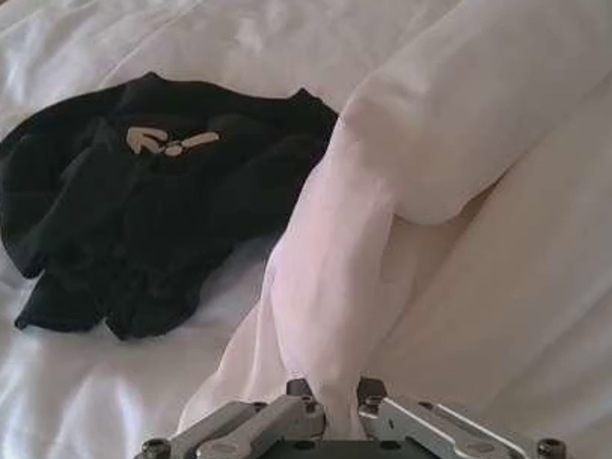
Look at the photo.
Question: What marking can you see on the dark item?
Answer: It has a small light tan graphic printed on it.

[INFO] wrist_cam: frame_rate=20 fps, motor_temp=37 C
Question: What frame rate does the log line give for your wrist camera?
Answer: 20 fps

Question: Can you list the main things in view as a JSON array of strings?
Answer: ["black garment", "white fabric", "gripper jaws"]

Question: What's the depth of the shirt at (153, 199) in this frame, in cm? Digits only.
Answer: 44.0

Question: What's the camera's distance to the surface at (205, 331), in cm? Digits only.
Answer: 42.5

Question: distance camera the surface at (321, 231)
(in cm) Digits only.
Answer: 23.2

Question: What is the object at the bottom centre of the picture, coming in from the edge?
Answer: Your metal gripper

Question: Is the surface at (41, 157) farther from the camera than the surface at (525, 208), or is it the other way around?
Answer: surface at (41, 157)

